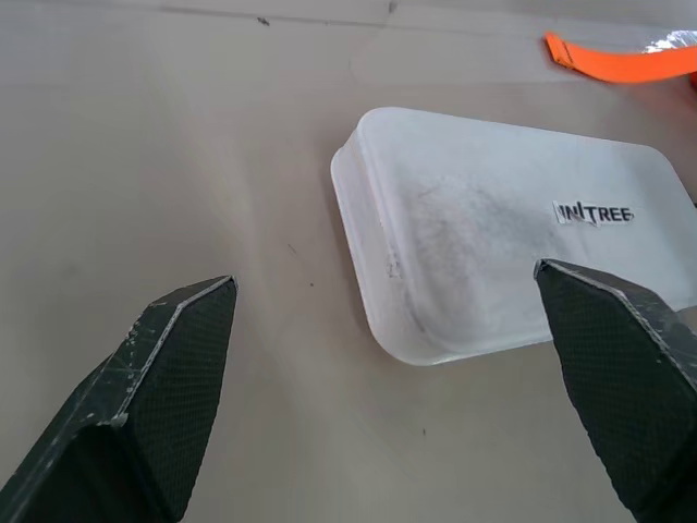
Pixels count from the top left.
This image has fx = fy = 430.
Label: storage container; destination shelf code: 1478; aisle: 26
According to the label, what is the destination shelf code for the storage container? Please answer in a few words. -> Shelf code 1478
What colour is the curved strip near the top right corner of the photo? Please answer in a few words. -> Bright orange
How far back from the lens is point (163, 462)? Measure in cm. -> It's about 6.3cm away.
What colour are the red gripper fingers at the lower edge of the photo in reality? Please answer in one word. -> Black
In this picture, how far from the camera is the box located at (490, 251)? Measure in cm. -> Roughly 13.9cm.
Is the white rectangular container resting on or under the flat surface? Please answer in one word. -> On
